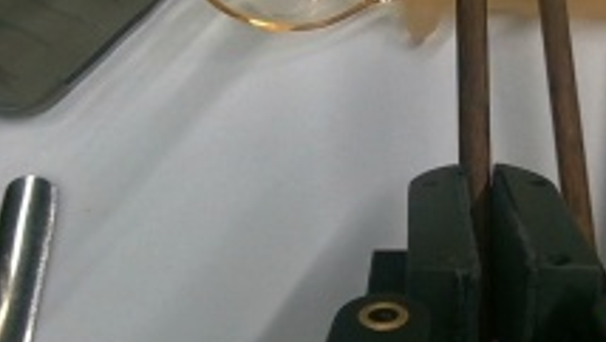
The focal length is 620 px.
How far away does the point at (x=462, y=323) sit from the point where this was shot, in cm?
About 7 centimetres from the camera.

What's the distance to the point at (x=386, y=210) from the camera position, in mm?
Around 134 millimetres.

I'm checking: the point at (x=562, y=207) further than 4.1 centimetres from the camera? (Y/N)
Y.

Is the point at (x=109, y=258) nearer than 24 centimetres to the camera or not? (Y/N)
Y.

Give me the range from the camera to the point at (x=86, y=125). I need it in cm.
The point at (x=86, y=125) sits about 15 centimetres away.

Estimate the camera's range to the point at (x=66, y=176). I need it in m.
That's 0.15 metres.

